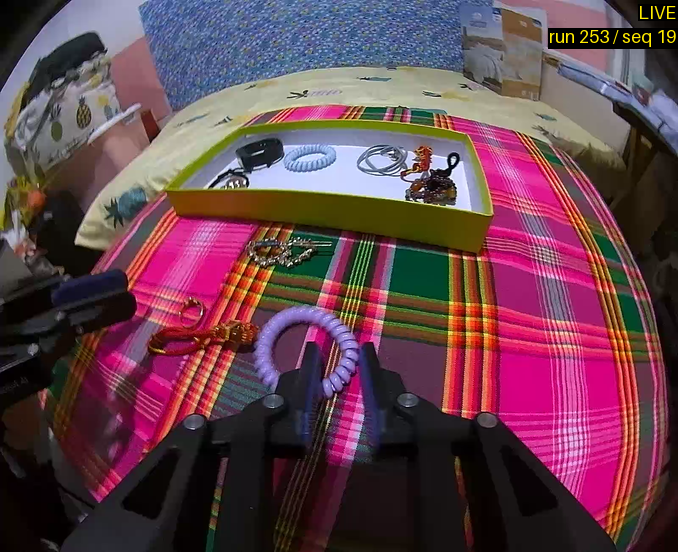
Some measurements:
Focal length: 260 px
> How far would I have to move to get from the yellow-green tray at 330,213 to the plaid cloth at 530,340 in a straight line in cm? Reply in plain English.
About 15.2 centimeters.
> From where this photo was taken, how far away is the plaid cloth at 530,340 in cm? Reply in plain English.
Around 12.1 centimeters.
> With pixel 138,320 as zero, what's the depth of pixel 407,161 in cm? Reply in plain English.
It's 8.5 centimeters deeper.
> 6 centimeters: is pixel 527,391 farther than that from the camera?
Yes.
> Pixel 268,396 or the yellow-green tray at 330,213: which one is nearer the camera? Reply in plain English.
Pixel 268,396 is closest.
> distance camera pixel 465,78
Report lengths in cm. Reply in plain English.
About 99.7 centimeters.
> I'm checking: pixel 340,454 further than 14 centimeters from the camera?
No.
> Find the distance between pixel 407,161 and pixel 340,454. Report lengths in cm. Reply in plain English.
It's about 25.5 centimeters.
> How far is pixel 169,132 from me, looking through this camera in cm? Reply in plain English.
The depth is 74.1 centimeters.
